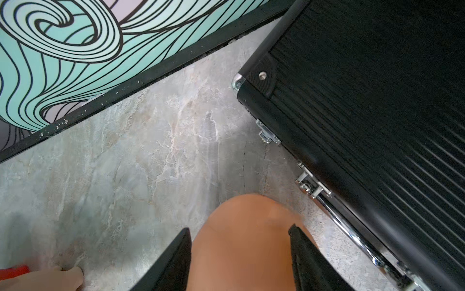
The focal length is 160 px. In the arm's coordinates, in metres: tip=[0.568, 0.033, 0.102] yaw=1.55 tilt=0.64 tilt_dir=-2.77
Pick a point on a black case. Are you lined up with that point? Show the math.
Black case: pixel (377, 101)
Going straight down, the gripper lands at: (260, 201)
Gap right in the picture ≈ 0.090 m
Gap up in the picture ≈ 0.080 m
Picture right, in the arm's axes = (cos(yaw), sin(yaw)) = (cos(1.55), sin(1.55)) = (0.021, 1.000)
Picture up, in the arm's axes = (-sin(yaw), cos(yaw)) = (-1.000, 0.021)
Move = gap right × picture right + gap up × picture up = 0.090 × (0.021, 1.000) + 0.080 × (-1.000, 0.021) = (-0.078, 0.092) m
Goal = tip + move = (0.568, 0.033) + (-0.078, 0.092) = (0.490, 0.125) m
Distance to move = √((-0.078)² + 0.092²) = 0.121 m
Lined up (within 0.02 m)? 0.121 ≥ 0.02, so no
